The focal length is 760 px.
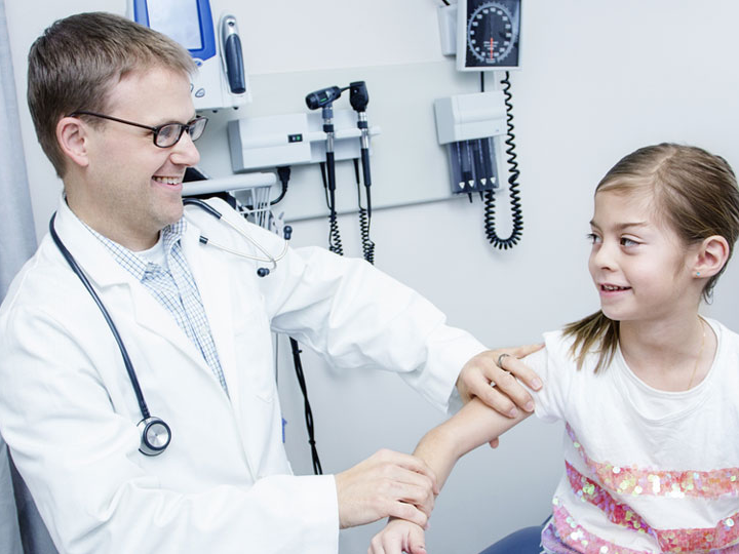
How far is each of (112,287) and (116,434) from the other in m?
0.24

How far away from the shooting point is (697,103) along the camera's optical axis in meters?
2.26

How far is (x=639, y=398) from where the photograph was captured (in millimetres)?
1135

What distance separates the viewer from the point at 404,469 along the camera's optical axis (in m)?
1.13

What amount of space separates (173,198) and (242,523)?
0.51m

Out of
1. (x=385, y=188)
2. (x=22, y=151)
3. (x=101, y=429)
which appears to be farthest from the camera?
(x=385, y=188)

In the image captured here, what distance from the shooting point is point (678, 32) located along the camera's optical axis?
2200mm

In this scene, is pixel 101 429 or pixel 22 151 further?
pixel 22 151

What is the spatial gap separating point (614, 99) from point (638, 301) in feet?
4.02

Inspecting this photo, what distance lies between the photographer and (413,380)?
1.46 m

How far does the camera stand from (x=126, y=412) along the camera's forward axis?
1141 millimetres

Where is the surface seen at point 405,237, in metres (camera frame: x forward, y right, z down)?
(1.94, 0.09, -0.10)

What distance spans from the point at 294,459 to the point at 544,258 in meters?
0.89

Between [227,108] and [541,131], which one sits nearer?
[227,108]

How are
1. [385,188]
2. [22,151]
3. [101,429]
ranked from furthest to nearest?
[385,188] → [22,151] → [101,429]

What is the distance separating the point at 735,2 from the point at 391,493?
1969 mm

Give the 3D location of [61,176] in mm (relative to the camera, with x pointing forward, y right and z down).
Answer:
(1236, -496, -161)

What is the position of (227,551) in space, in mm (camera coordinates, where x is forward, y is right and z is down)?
(1036, -193, 373)

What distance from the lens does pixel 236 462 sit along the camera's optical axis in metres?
1.20

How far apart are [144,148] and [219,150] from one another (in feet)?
1.79

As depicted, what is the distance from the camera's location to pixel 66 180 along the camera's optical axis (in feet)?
4.02

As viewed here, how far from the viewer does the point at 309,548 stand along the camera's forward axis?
106cm

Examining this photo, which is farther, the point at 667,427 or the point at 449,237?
the point at 449,237
